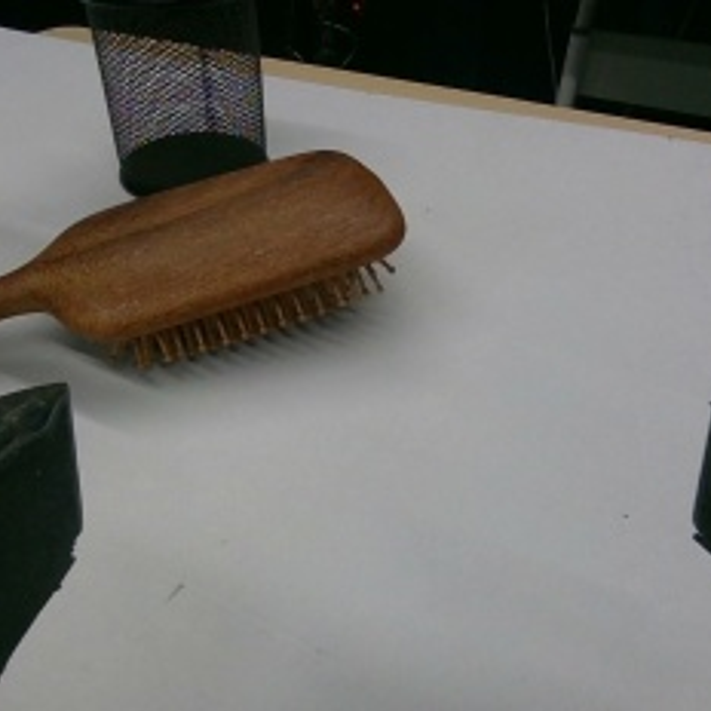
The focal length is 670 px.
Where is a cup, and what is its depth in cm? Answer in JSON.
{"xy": [176, 47], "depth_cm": 29.4}
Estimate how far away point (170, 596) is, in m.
0.178
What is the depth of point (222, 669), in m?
0.163
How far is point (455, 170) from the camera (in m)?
0.373
